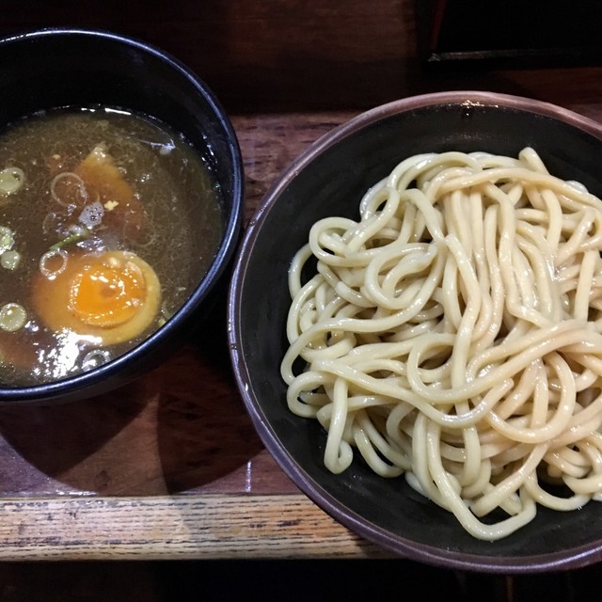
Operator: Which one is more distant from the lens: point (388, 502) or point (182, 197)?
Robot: Point (182, 197)
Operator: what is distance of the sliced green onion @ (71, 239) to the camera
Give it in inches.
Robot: ~15.6 inches
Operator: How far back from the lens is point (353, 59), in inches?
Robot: ~17.5 inches
